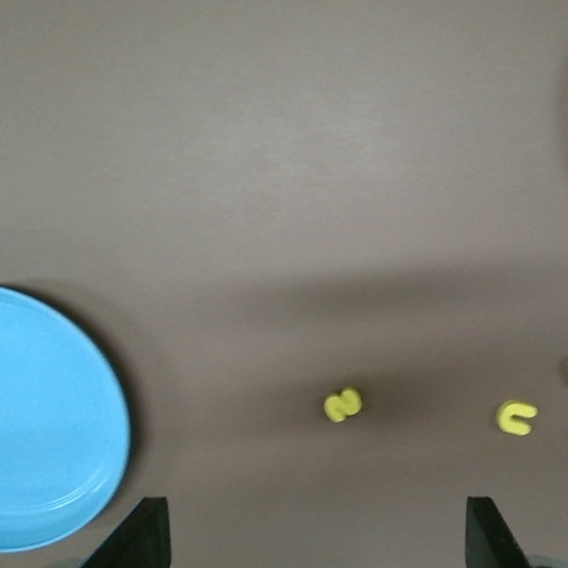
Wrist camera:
**Question:** Left of the end effector or right of it, where's the blue plate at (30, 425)?
**Answer:** Left.

**Question:** how far ahead along the gripper direction is the blue plate
Round it.
**Answer:** Roughly 0.20 metres.

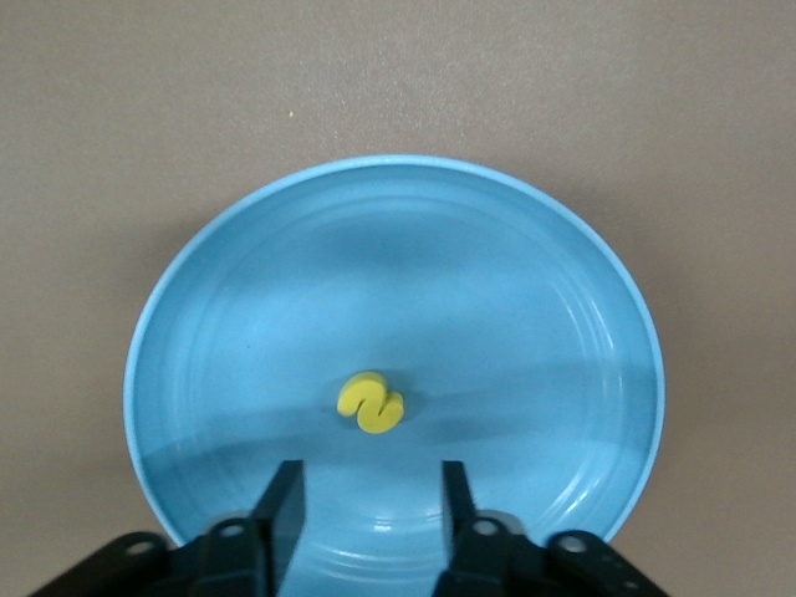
**Question:** Left of the end effector or right of it, where's the blue plate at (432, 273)?
**Answer:** Right.

**Question:** how far ahead along the gripper direction is the blue plate
Round it.
**Answer:** Roughly 0.02 metres.

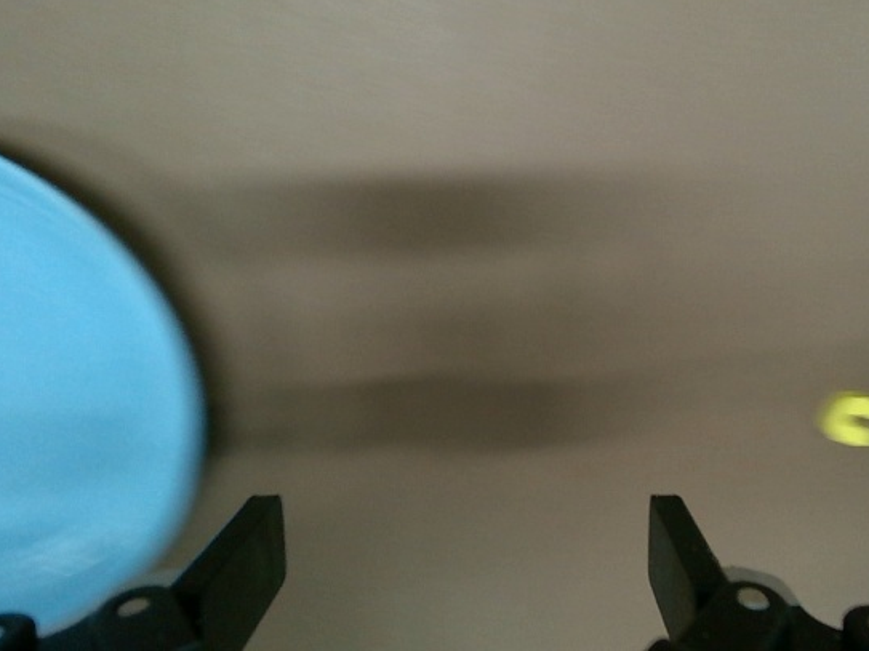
**Question:** Left of the end effector or right of it, where's the blue plate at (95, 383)?
**Answer:** Left.

**Question:** how far ahead along the gripper direction is the blue plate
Round it.
**Answer:** Roughly 0.07 metres.

